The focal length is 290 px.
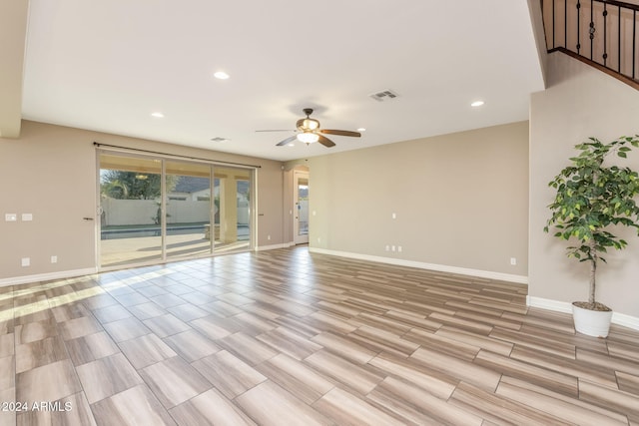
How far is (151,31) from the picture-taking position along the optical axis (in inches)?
94.4

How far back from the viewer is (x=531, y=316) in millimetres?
3408

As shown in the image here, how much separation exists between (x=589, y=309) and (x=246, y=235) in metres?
7.47

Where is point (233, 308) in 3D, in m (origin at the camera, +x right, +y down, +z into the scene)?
(-1.10, 1.22, 3.67)

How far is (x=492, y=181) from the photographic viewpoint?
208 inches

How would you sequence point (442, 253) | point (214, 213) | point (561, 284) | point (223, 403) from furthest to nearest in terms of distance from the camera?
1. point (214, 213)
2. point (442, 253)
3. point (561, 284)
4. point (223, 403)

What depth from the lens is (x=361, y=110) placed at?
4.33 metres

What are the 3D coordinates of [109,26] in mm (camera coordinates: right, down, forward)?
(-1709, -1518, 2338)

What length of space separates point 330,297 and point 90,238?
485 centimetres

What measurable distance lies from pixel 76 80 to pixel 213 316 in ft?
10.3

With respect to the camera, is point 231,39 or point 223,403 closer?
point 223,403

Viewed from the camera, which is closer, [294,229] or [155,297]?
[155,297]

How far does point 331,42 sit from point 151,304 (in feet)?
12.5

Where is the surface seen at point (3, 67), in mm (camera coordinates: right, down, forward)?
(-2709, -1250, 2465)

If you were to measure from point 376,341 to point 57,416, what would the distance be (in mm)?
2414

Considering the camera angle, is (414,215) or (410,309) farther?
(414,215)

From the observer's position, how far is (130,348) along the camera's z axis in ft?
8.69

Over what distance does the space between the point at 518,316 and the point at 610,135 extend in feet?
7.52

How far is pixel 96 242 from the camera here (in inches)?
221

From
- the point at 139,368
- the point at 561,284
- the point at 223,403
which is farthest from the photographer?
the point at 561,284

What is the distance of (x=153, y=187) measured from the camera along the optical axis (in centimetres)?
647

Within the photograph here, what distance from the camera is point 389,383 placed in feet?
7.01

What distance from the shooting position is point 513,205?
505 centimetres
